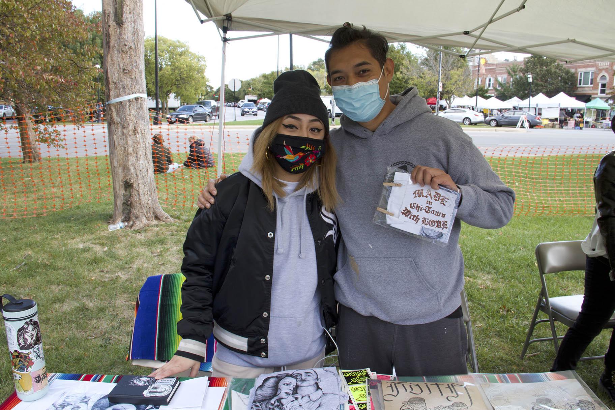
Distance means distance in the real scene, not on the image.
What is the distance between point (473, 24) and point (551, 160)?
11770 mm

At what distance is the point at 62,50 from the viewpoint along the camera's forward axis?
9453 millimetres

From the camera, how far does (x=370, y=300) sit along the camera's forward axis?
1663mm

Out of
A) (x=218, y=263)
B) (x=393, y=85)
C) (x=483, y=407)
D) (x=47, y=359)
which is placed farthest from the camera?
(x=393, y=85)

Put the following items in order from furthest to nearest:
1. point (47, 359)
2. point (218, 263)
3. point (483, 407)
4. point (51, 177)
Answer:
point (51, 177), point (47, 359), point (218, 263), point (483, 407)

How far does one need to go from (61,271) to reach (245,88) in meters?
67.2

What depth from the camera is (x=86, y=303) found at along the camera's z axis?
4.08 metres

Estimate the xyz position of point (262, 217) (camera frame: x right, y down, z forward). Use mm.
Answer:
(-176, 49, 1583)

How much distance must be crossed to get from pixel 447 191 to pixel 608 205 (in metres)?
1.50

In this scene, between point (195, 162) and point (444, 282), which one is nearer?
point (444, 282)

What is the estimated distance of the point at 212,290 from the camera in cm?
163

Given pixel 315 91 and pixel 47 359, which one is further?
pixel 47 359

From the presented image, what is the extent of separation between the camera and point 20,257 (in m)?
5.19

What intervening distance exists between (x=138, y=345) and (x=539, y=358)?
10.2 ft

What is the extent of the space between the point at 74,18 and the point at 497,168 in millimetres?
11363

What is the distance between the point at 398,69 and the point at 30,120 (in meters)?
27.3

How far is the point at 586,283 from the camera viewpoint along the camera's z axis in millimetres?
2740

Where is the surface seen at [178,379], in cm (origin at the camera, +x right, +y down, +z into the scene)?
(-43, 59, 137)

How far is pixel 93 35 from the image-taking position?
36.4 meters

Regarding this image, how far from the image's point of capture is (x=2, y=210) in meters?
7.50

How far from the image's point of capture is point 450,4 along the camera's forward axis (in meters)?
2.84

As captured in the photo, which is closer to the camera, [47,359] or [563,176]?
[47,359]

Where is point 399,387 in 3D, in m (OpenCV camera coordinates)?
(0.30, 0.60, 1.35)
